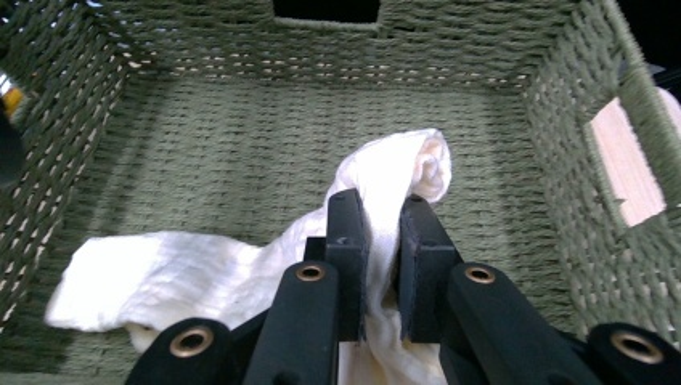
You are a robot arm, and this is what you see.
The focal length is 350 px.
Along the viewing direction, how far away is the basket at 338,89?
A: 32.8 centimetres
B: 18.6 centimetres
C: 10.6 centimetres
D: 57.7 centimetres
A
Camera distance of the cloth at 241,271?
A: 4.8 centimetres
B: 10.2 centimetres
C: 21.8 centimetres
D: 46.7 centimetres
C
Tell me the distance from the viewpoint to pixel 39,24.
A: 14.2 centimetres
B: 22.8 centimetres
B
Distance of pixel 445,284 from the lens?
A: 7.4 centimetres
B: 11.7 centimetres
A
Distance of pixel 591,109 from camera < 10 centimetres?
A: No
B: Yes
A
Find the distance between pixel 225,268 and the camera.
A: 9.3 centimetres
B: 21.8 centimetres
C: 14.3 centimetres
D: 6.1 centimetres
B
